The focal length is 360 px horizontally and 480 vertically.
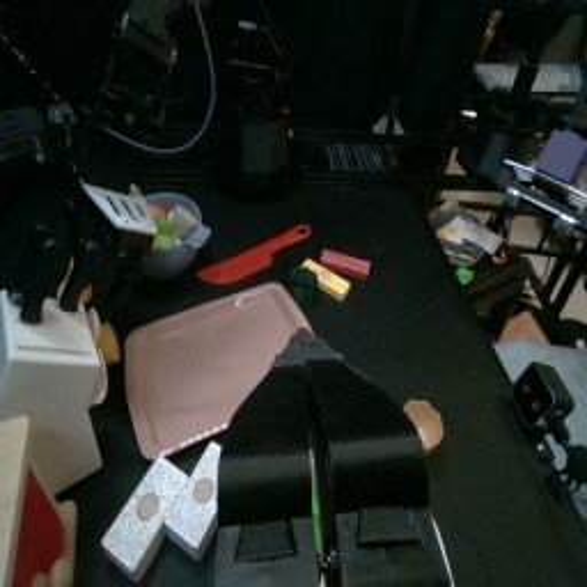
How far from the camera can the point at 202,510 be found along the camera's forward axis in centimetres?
6.9

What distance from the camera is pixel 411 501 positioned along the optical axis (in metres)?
0.071

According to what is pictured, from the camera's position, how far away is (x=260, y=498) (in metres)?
0.071
